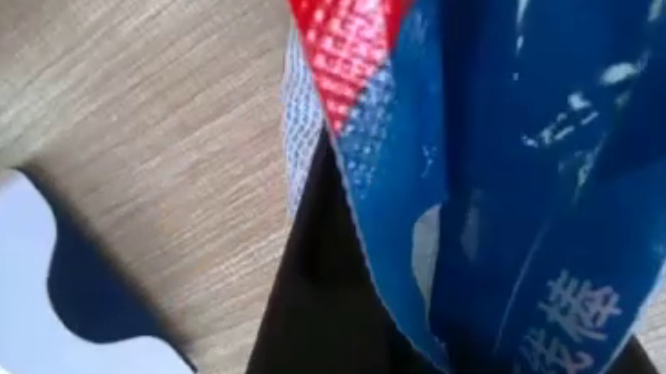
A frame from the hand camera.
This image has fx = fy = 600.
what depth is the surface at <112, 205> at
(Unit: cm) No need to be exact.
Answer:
about 22 cm
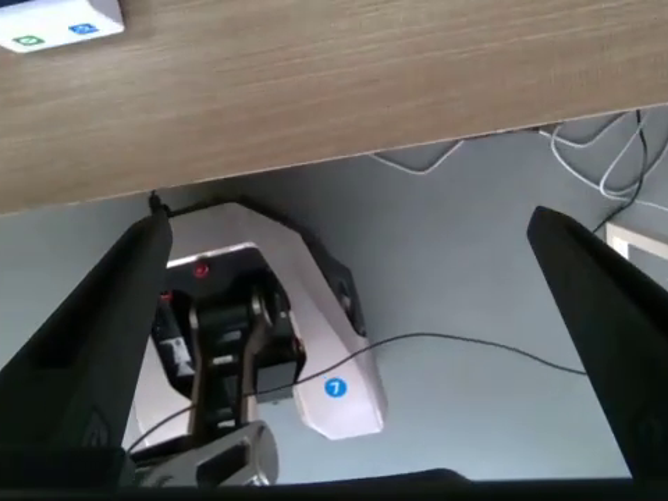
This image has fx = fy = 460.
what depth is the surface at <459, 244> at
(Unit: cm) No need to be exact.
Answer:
about 106 cm
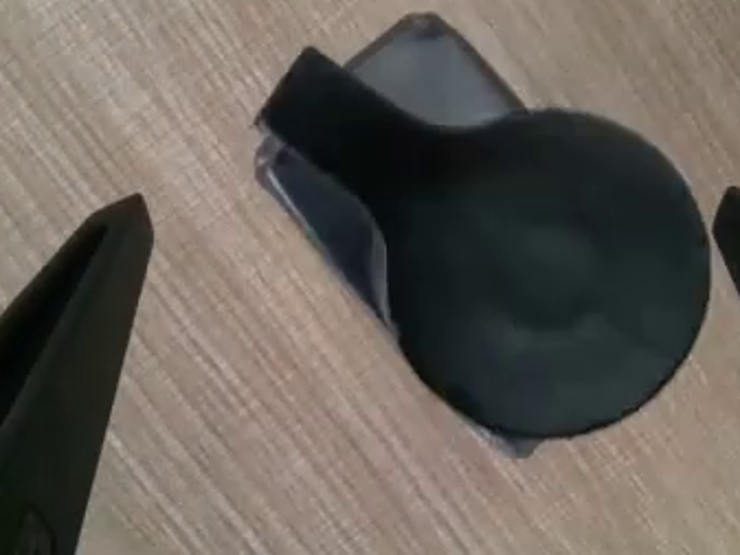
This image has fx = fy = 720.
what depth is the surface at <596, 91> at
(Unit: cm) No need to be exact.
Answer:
about 20 cm
